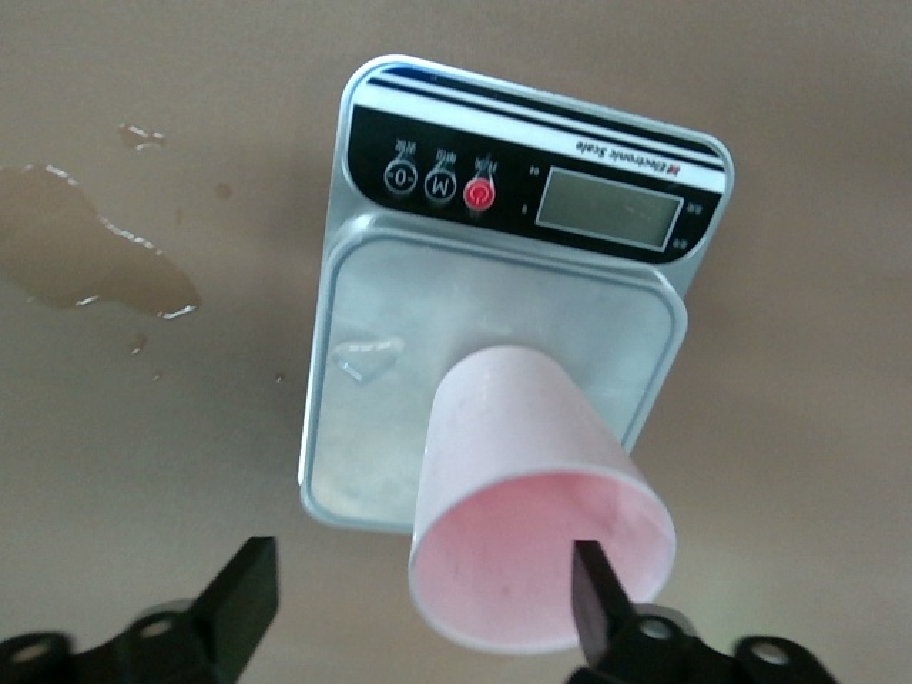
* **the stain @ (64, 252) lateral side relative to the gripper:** left
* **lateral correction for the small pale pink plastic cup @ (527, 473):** 3.0 cm right
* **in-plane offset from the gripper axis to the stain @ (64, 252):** 15.3 cm left, 9.6 cm up
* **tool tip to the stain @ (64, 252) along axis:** 7.0 cm
